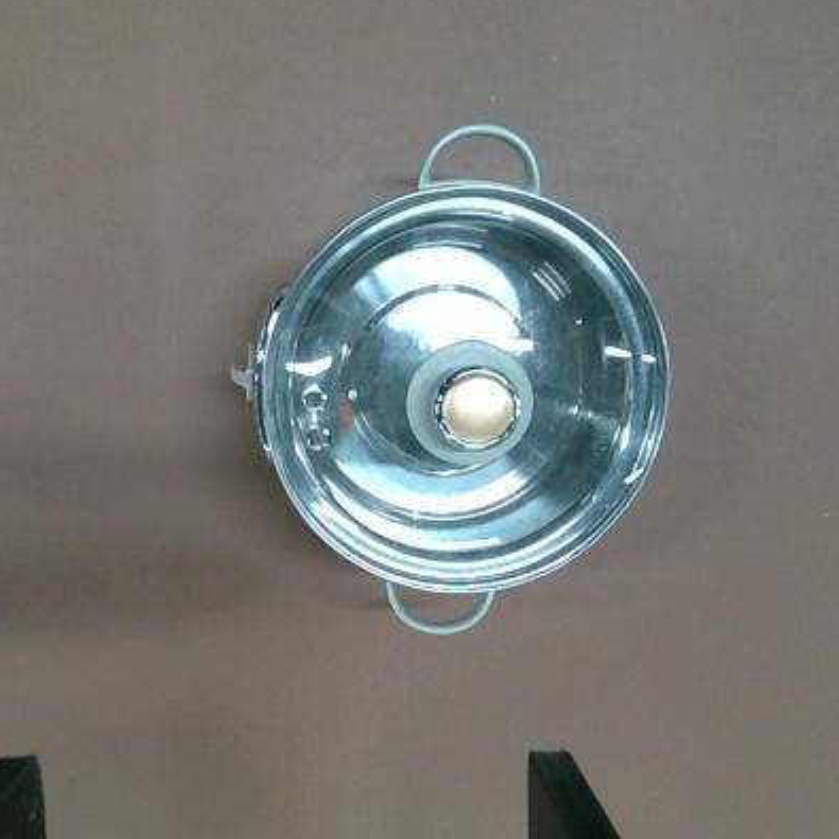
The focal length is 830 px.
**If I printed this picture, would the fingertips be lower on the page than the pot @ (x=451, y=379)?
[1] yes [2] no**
1

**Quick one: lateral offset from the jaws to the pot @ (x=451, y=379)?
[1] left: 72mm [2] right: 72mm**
2

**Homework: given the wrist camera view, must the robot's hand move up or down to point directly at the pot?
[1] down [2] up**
2

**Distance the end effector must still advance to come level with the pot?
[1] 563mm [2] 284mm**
2

